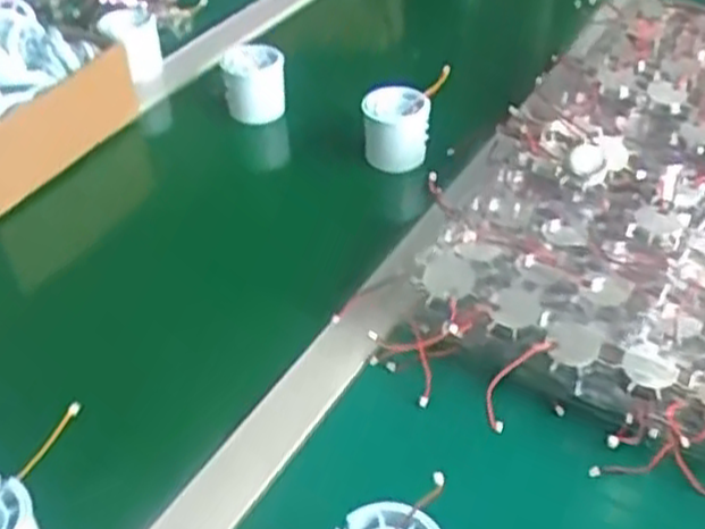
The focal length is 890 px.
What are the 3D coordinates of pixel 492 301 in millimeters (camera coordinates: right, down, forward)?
(90, 24, 568)

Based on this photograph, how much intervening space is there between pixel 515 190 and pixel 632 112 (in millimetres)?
155

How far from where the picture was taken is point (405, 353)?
555 millimetres

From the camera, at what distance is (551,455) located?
0.52 m

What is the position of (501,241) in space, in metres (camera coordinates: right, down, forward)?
(0.100, -0.016, 0.594)

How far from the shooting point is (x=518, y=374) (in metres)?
0.53

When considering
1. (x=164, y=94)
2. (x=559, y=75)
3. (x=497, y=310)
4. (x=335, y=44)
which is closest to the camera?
(x=497, y=310)

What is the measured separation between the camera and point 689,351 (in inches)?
20.24

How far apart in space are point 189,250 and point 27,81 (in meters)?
0.23

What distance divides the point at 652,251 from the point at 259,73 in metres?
0.38

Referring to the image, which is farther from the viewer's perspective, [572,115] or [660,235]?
[572,115]

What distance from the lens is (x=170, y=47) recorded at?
3.111ft

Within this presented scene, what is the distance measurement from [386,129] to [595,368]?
11.29 inches

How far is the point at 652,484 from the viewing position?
489 mm

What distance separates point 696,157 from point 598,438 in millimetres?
241

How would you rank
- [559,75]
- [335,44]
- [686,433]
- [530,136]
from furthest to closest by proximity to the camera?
[335,44]
[559,75]
[530,136]
[686,433]

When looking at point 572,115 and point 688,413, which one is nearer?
point 688,413

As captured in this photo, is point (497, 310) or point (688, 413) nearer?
point (688, 413)

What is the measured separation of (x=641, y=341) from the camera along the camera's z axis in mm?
513

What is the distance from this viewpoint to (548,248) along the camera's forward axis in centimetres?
58.1

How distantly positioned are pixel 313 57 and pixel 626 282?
532 mm

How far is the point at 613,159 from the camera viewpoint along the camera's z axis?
2.063 ft

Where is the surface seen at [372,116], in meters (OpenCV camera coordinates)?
(0.017, -0.121, 0.724)
